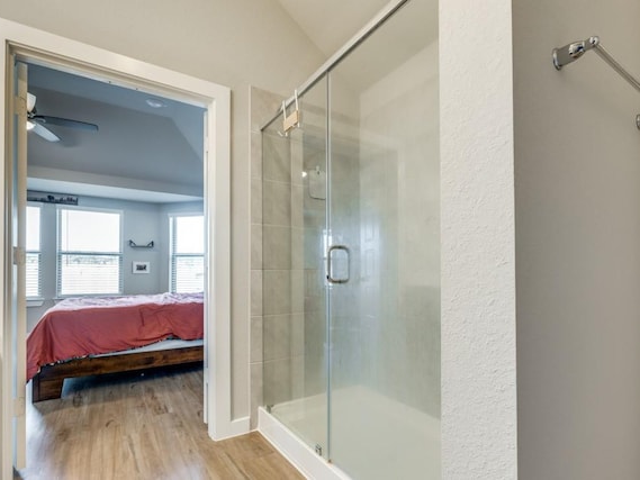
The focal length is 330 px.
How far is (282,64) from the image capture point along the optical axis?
2.36 metres

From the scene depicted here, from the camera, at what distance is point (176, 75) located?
6.37 ft

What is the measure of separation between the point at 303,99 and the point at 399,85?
61cm

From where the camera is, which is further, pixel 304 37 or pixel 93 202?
pixel 93 202

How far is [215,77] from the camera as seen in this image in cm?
208

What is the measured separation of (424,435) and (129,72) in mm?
2462

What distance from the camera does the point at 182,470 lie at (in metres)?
1.71

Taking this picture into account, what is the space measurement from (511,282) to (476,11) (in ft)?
1.84

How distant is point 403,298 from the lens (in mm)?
1977

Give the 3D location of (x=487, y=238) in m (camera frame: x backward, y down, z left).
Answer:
(-0.65, 0.00, -0.33)

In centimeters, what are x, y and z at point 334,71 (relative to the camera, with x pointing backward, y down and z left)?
(-188, -96, -8)

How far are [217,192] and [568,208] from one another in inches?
70.5

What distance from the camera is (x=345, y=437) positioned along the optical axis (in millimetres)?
1730

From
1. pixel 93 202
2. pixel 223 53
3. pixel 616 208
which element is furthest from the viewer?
pixel 93 202

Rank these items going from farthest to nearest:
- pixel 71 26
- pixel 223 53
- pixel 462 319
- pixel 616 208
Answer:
pixel 223 53 → pixel 71 26 → pixel 616 208 → pixel 462 319

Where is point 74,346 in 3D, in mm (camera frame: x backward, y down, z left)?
(-2777, 884, 2024)

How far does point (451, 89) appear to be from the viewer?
29.0 inches

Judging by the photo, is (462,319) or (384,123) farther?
(384,123)

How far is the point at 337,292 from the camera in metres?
2.03

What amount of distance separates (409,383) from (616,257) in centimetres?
130

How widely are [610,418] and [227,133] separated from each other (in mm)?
2166

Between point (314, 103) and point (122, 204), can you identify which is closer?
point (314, 103)

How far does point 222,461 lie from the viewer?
1.78m
